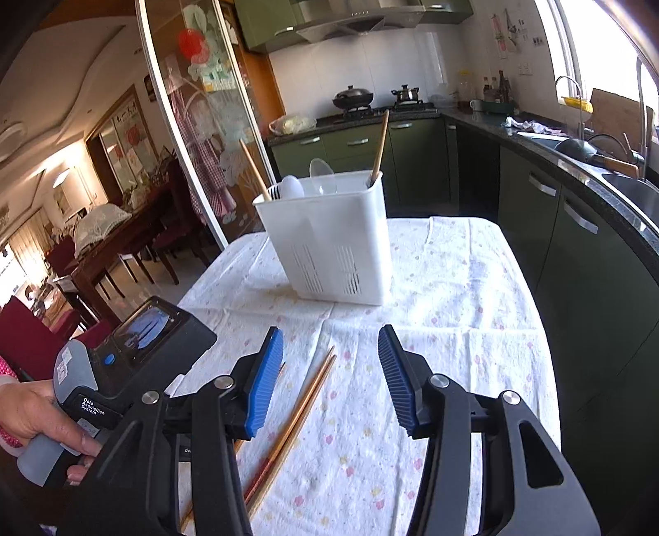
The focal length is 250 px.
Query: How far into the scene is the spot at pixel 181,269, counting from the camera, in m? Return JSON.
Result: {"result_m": 2.252}
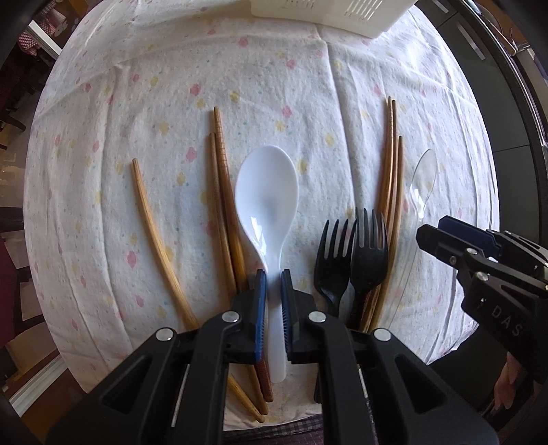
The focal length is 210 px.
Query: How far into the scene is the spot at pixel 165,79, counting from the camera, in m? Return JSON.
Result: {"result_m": 0.115}
